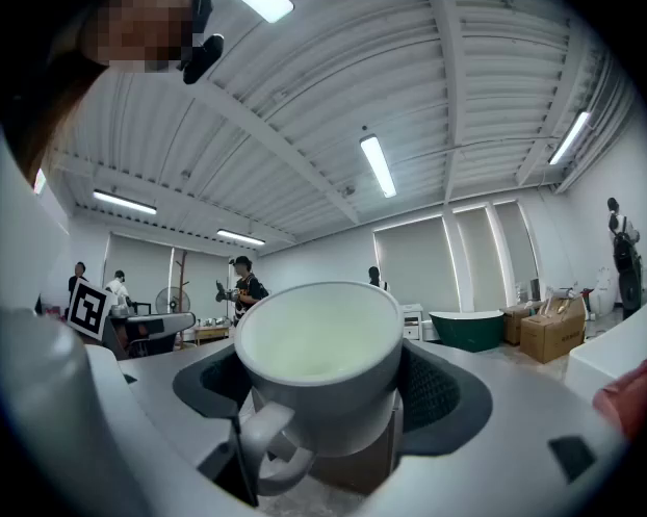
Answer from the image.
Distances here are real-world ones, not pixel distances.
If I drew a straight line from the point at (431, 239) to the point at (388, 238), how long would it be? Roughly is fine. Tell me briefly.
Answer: roughly 1.0 metres
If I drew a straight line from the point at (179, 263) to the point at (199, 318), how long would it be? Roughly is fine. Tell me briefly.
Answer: roughly 3.6 metres
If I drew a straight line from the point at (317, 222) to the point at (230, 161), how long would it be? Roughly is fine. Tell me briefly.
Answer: roughly 2.5 metres
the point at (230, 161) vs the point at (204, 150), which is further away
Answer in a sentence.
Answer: The point at (230, 161) is the farther one.
